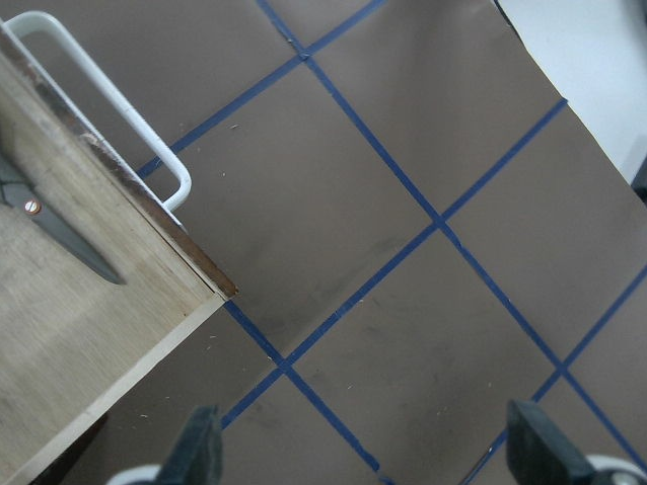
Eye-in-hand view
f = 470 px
I want to know how far the surface at (102, 239) is from the surface at (623, 415). Reply in plain English. Around 62.3 cm.
Work out which of the surface at (65, 19) and the surface at (57, 452) is closer to the camera. Reply in plain English. The surface at (57, 452) is closer.
How far into the scene is the surface at (106, 223), counting from the camera? Reply in plain English. It's 35.3 cm away.
please estimate depth for the surface at (469, 16)
Reply in plain English. Around 57.2 cm.
The surface at (623, 415) is how far from the camera? Reply in plain English. Estimated at 58.0 cm.
At what distance from the camera does the surface at (102, 239) appear? Reply in plain English. Looks like 35.0 cm.
